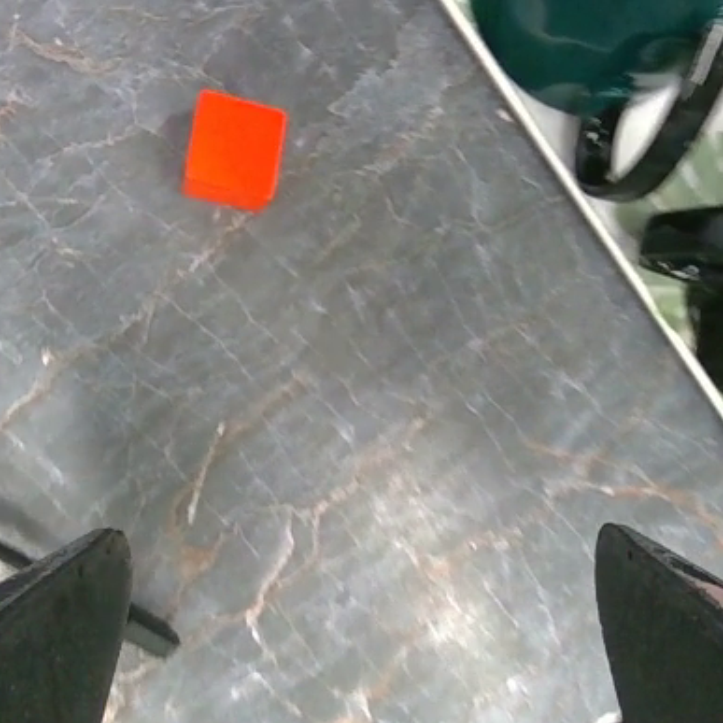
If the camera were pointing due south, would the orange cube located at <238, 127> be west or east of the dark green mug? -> east
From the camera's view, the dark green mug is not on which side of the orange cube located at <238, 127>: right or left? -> left
